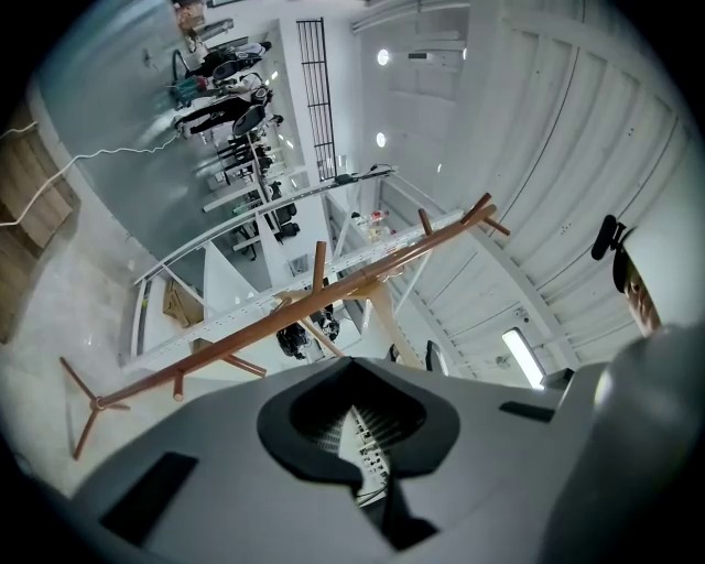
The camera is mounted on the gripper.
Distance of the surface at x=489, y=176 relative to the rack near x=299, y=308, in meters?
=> 1.88 metres
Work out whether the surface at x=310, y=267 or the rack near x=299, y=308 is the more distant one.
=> the surface at x=310, y=267
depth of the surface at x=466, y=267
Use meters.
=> 1.87 metres
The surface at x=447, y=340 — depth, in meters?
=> 2.71 metres
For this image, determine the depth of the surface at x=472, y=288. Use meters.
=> 1.91 metres
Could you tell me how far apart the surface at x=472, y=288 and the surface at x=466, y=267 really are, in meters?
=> 0.30 metres
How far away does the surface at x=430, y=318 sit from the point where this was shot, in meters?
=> 2.95 metres
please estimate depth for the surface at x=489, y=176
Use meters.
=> 1.12 metres
